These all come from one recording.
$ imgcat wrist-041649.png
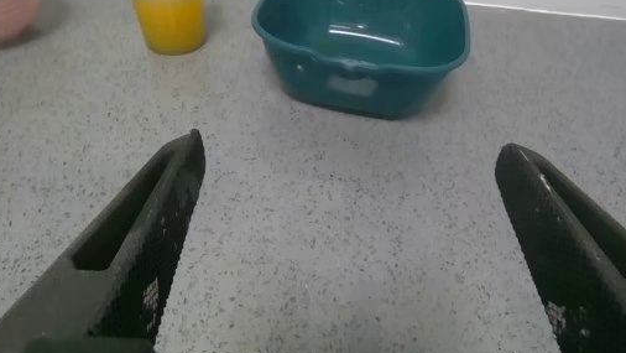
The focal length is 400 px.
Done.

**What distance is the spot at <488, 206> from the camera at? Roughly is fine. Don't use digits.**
Forty-one centimetres

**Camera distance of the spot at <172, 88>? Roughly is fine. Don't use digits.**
Forty-nine centimetres

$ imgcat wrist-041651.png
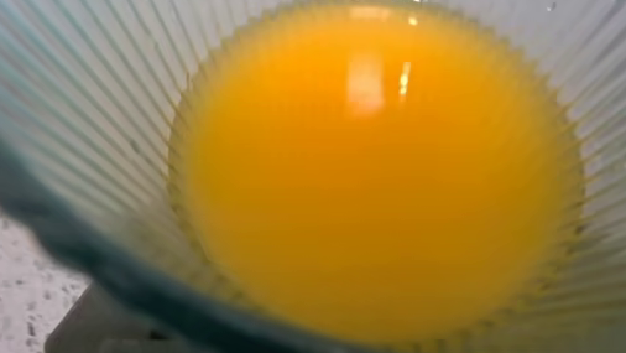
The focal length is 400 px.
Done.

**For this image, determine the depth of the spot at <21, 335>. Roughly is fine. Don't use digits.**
Thirteen centimetres

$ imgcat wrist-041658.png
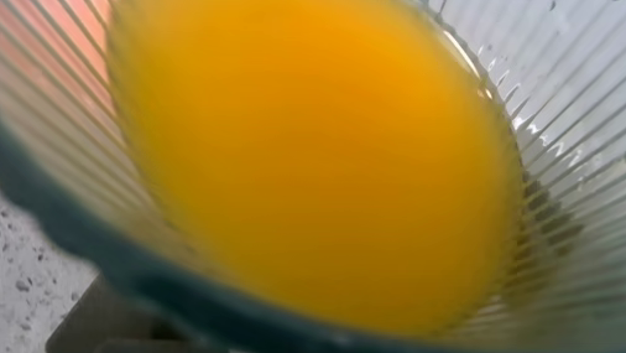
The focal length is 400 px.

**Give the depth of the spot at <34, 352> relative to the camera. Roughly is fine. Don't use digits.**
Seventeen centimetres

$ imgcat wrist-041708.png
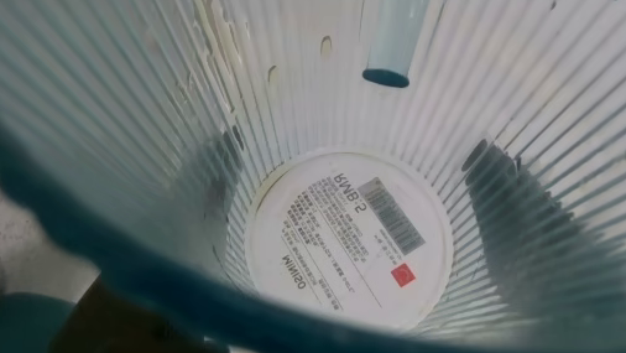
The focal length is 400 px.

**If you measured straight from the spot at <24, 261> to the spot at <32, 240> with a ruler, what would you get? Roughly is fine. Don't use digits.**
Two centimetres

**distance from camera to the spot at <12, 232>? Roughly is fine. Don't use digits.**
Twenty-nine centimetres

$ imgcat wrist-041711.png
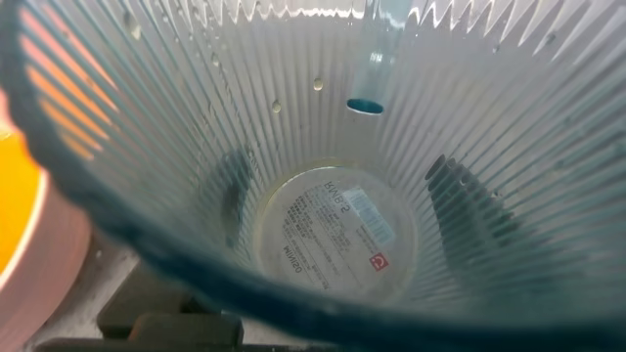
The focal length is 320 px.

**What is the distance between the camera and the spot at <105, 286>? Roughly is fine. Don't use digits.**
Seventeen centimetres

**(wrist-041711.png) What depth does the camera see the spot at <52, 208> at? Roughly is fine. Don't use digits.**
Twelve centimetres

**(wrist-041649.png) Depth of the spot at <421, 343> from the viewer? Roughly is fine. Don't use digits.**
Thirty-two centimetres

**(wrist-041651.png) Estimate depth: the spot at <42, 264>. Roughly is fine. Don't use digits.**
Fourteen centimetres

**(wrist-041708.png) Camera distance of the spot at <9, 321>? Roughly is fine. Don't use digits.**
Twenty-nine centimetres

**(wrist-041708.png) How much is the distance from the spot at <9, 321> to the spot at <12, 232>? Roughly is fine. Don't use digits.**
Six centimetres

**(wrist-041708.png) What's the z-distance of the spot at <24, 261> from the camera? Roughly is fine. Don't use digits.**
Thirty-two centimetres

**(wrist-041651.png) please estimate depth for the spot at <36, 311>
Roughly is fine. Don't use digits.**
Thirteen centimetres

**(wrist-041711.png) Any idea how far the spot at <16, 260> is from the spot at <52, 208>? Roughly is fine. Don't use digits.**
Two centimetres

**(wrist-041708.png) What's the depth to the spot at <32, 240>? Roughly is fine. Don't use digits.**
Thirty-two centimetres

